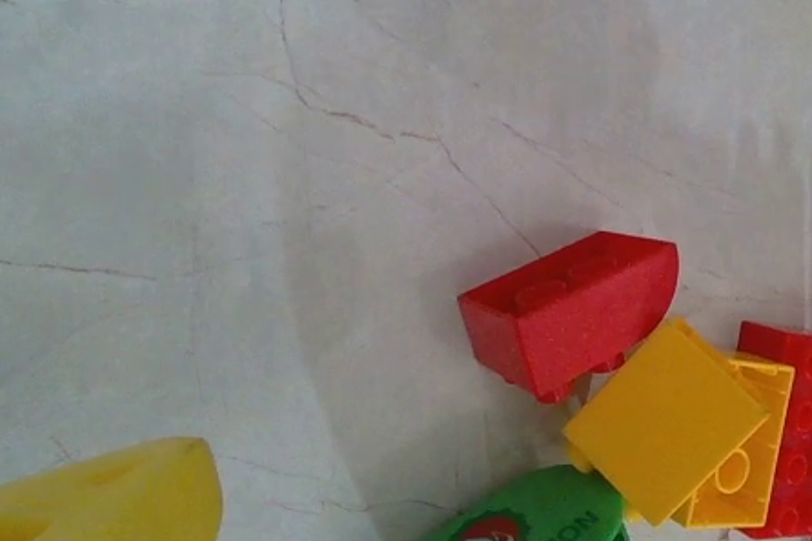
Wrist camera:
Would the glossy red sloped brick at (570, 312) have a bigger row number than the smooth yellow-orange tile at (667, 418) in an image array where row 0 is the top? no
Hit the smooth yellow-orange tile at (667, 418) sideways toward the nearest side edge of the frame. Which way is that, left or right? right
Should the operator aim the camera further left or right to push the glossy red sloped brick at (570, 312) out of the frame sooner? left
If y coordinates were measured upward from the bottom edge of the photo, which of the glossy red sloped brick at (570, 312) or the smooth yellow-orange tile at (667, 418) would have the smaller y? the smooth yellow-orange tile
